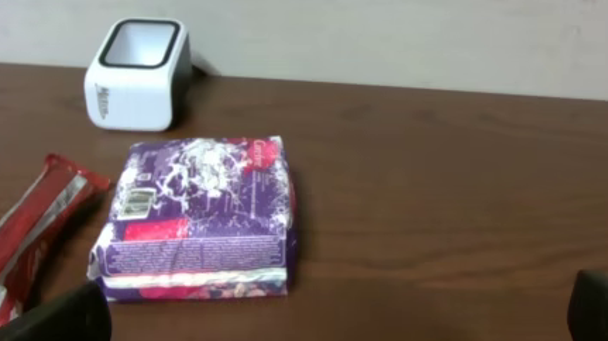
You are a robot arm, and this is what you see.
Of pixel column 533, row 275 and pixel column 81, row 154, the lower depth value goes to pixel column 533, row 275.
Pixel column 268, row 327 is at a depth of twenty-nine centimetres.
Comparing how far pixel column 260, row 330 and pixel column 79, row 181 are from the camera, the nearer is pixel column 260, row 330.
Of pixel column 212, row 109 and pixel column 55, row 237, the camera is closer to pixel column 55, row 237.
